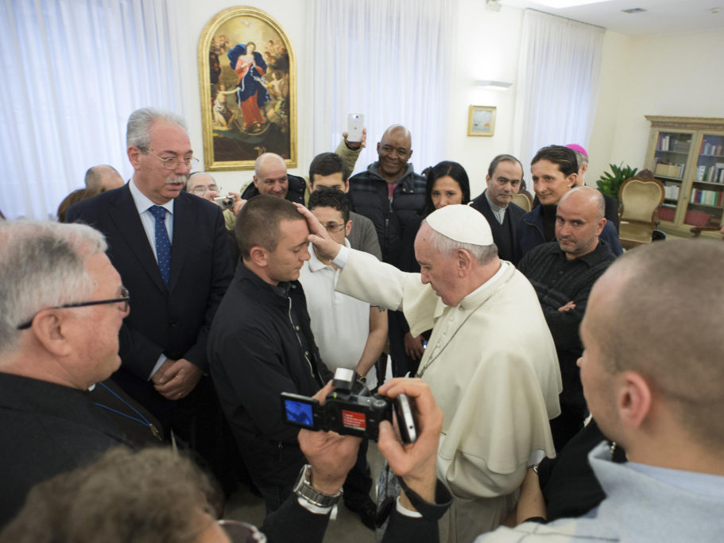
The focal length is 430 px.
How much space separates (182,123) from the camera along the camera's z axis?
223cm

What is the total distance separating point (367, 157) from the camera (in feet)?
22.5

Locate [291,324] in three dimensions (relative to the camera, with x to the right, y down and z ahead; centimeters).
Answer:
(-31, 23, 189)

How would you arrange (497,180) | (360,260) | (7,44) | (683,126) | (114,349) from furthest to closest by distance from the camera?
(683,126) → (7,44) → (497,180) → (360,260) → (114,349)

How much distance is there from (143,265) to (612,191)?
9.47m

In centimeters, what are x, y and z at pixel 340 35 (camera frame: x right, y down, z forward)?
(-30, -331, 606)

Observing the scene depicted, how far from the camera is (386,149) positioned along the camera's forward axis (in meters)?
3.80

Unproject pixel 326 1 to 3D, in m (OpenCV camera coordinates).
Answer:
(-0.48, -3.63, 5.81)

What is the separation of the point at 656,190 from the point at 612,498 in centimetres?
822

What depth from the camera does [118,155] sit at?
4.85m

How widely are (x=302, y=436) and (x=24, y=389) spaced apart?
614 mm

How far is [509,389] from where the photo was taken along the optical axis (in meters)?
1.42

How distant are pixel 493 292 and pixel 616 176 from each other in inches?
351

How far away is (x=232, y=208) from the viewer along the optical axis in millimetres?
3387

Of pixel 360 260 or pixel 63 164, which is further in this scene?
pixel 63 164

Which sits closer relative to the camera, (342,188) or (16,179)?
(342,188)

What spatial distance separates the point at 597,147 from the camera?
10126 millimetres

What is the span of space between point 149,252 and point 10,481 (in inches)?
55.1

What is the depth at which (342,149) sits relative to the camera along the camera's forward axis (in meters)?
4.49

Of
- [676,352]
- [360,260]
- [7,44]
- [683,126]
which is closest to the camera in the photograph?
[676,352]

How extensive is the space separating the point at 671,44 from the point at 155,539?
1213 centimetres

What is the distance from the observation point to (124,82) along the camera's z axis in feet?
15.6

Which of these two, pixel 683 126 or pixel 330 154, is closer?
pixel 330 154
